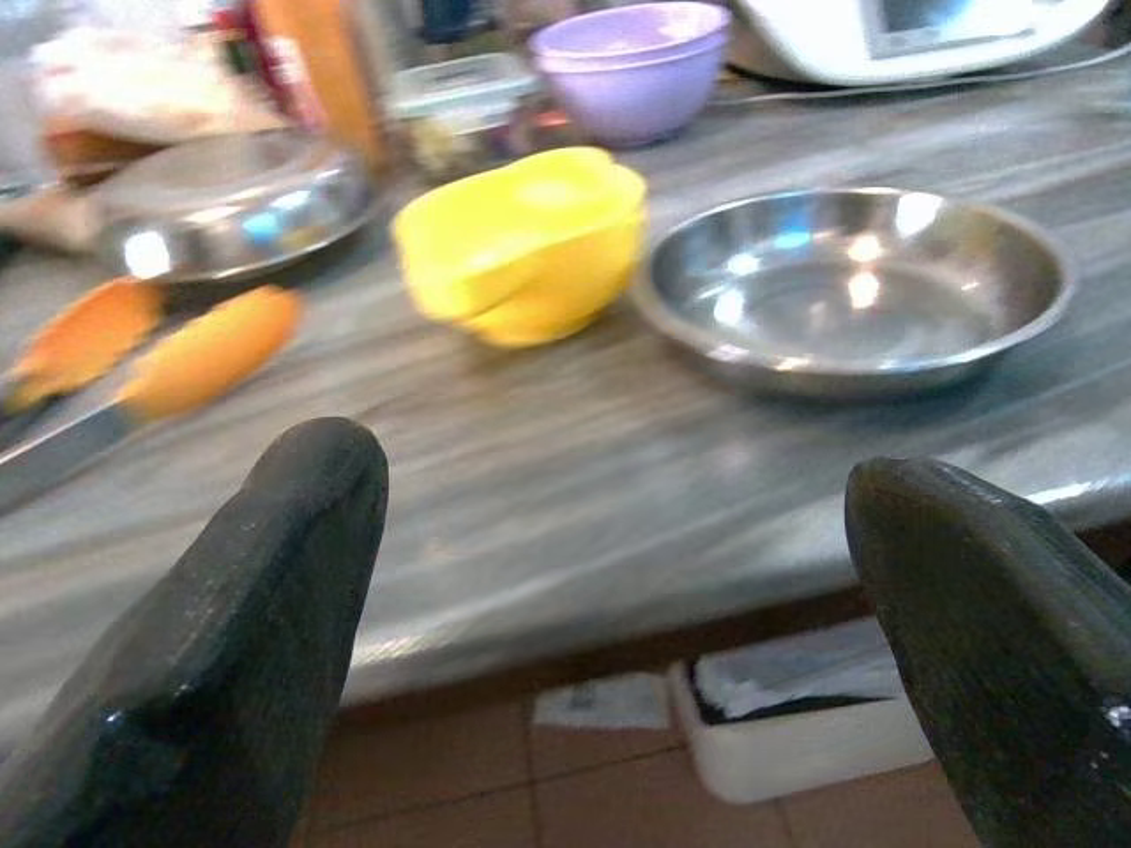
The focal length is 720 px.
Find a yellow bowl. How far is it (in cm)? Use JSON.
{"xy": [516, 251], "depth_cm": 27.4}
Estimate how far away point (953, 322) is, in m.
0.292
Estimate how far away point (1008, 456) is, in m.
0.239
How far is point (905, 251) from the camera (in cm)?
32.7
